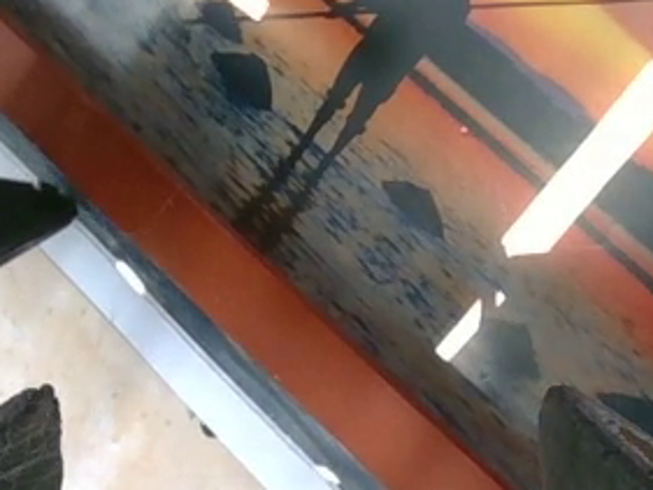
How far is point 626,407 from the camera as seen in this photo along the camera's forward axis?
232 mm

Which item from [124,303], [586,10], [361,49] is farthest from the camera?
[124,303]

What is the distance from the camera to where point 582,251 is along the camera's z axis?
0.768ft

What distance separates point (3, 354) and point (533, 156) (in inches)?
7.12

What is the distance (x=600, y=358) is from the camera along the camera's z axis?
0.768 feet

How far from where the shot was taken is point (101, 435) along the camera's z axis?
304 mm

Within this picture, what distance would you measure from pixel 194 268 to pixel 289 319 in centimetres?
3.0

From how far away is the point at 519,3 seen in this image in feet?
0.775

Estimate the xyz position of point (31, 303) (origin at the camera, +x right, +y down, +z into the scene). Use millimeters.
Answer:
(-92, 18, 312)

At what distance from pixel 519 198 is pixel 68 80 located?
0.424ft

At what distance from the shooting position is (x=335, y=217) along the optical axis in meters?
0.260

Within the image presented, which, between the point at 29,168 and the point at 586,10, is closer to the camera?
the point at 586,10

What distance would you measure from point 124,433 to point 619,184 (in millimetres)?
162

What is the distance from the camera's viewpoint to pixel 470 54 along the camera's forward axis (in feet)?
0.795

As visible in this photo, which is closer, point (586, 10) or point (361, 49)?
point (586, 10)

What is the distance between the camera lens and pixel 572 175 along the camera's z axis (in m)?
0.234

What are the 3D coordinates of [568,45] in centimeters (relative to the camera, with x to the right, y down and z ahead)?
(5.6, -4.6, 23.3)

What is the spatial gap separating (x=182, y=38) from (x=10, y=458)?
0.577 feet

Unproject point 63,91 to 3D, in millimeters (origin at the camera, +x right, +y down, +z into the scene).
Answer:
(-72, -42, 278)

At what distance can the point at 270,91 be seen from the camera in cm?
26.7

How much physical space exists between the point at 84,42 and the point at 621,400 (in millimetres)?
176

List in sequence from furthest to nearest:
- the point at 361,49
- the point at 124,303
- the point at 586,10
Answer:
the point at 124,303, the point at 361,49, the point at 586,10
